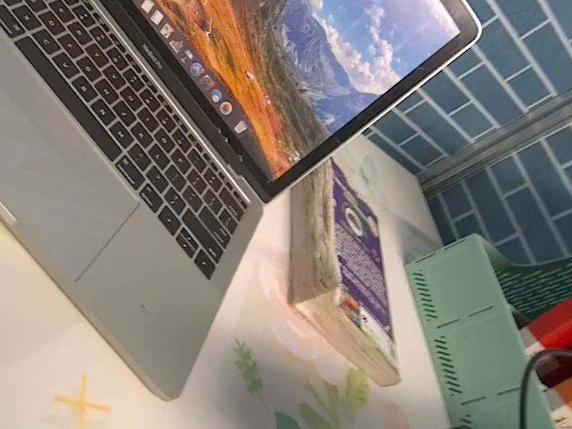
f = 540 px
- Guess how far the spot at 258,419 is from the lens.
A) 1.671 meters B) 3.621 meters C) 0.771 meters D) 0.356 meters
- D) 0.356 meters
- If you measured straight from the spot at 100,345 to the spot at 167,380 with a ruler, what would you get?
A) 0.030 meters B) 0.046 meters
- B) 0.046 meters
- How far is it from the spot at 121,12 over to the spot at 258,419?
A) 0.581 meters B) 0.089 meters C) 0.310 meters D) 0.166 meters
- C) 0.310 meters
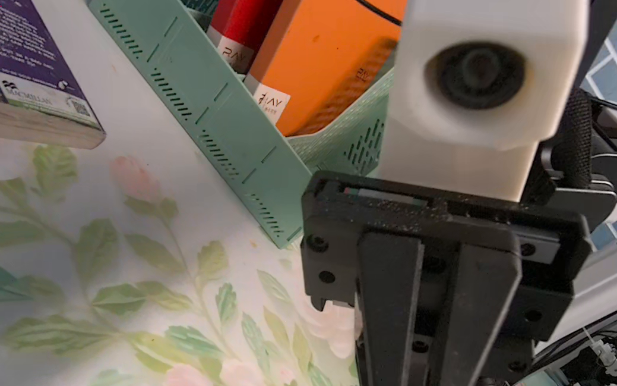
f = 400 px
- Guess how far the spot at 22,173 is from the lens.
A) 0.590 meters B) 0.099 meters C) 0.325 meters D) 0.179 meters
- C) 0.325 meters
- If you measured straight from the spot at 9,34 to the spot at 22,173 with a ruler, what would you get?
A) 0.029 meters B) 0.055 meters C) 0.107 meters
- C) 0.107 meters
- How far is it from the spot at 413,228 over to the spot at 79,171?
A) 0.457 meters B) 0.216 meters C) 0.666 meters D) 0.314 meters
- D) 0.314 meters
